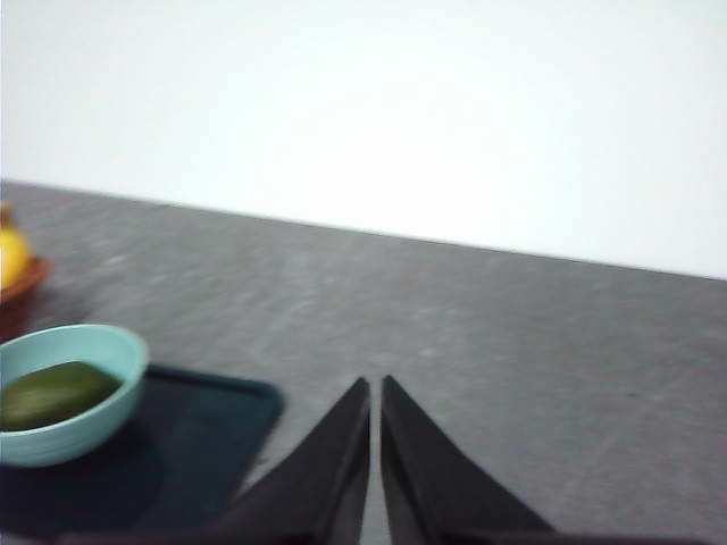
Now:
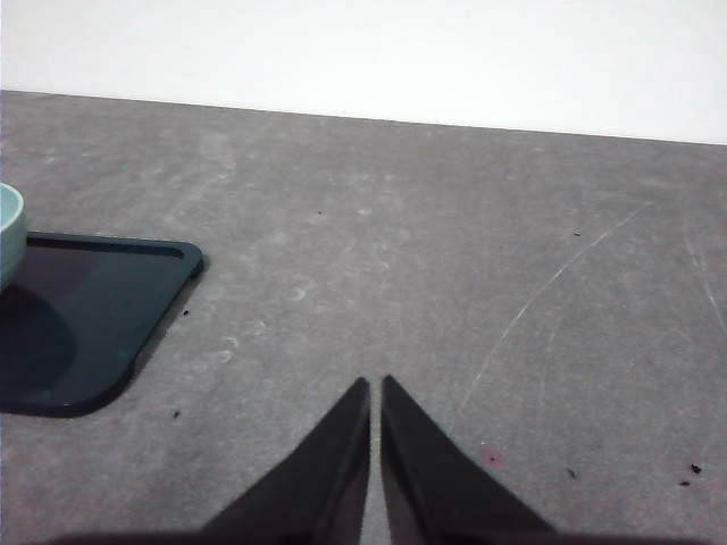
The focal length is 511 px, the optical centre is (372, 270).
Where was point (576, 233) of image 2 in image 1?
[630, 393]
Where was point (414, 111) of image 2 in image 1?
[479, 237]
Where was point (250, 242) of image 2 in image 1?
[322, 382]
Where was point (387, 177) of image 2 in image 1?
[450, 313]
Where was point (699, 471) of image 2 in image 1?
out of view
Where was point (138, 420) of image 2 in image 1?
out of view
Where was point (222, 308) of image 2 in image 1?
hidden
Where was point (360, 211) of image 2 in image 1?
[424, 352]
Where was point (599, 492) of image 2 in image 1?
out of view
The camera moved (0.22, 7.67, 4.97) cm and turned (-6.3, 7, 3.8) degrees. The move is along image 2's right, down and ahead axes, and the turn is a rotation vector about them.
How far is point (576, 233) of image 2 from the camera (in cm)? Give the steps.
Match in image 1: (630, 393)
Lens distortion: small
Corrected for the turn = (630, 393) rotated by (6.3, -7, -3.8) degrees = (557, 316)
Parallax in y = 316 - 233 = 83 px
Pixels from centre = 316 - 270 = 46 px
Depth = (focal length * move down - pixels from centre * move ahead) / parallax = (511 * 7.67 - 46 * 4.97) / 83 = (3919.37 - 228.62) / 83 = 3690.75 / 83 = 44.5 cm
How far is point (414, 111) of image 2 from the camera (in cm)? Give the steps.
Match in image 1: (479, 237)
Lens distortion: small
Corrected for the turn = (479, 237) rotated by (6.3, -7, -3.8) degrees = (412, 176)
Parallax in y = 176 - 111 = 65 px
Pixels from centre = 176 - 270 = -94 px
Depth = (focal length * move down - pixels from centre * move ahead) / parallax = (511 * 7.67 - (-94) * 4.97) / 65 = (3919.37 - (-467.18)) / 65 = 4386.55 / 65 = 67.5 cm
